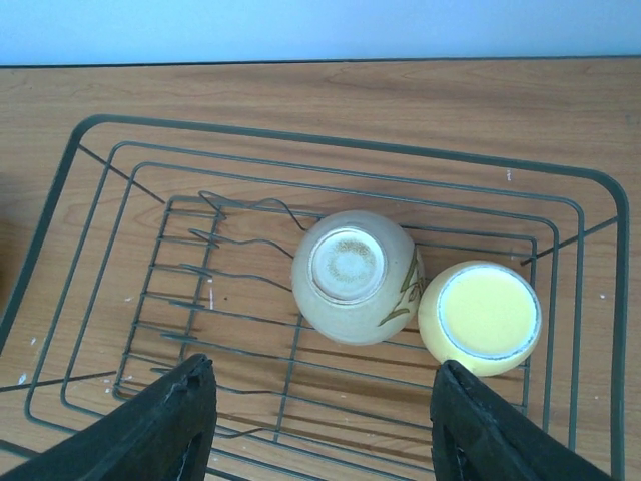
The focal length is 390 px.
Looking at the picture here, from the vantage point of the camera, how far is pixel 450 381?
0.083m

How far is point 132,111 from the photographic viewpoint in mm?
470

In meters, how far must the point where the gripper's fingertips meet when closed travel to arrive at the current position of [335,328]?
0.201

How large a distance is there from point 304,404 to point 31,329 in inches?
12.12

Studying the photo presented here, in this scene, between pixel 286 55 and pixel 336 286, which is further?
pixel 286 55

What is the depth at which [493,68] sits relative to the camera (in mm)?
401

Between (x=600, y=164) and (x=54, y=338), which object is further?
(x=54, y=338)

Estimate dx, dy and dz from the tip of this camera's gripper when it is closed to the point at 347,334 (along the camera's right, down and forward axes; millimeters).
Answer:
(19, 39, 198)

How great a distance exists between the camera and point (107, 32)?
444mm

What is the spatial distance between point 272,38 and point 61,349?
39.8 cm

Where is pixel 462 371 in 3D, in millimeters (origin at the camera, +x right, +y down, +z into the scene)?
(30, 28, 83)

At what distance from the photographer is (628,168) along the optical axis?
0.351 m

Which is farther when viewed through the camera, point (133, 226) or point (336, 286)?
point (133, 226)

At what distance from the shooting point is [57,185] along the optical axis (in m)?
0.301

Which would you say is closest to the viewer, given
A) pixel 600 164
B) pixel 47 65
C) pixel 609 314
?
pixel 609 314

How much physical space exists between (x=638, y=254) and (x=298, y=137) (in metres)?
0.304

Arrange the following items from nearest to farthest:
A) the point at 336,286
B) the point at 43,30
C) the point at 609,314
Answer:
the point at 336,286 → the point at 609,314 → the point at 43,30

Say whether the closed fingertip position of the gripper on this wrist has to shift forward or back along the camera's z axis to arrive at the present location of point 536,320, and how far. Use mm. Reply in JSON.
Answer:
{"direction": "forward", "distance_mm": 124}

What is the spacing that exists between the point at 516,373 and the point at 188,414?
319 millimetres

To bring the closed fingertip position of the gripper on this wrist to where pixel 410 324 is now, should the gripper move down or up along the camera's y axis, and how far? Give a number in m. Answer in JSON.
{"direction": "down", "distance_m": 0.044}

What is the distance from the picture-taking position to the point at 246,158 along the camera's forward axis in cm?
41.9

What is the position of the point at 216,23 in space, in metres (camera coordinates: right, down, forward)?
(-0.109, -0.228, 0.411)

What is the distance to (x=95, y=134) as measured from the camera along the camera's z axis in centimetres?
47.0

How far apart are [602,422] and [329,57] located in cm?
43.2

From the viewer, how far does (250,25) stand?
40.9 centimetres

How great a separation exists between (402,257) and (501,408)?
0.747 feet

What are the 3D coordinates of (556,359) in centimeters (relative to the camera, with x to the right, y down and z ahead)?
(19.6, 10.0, 32.2)
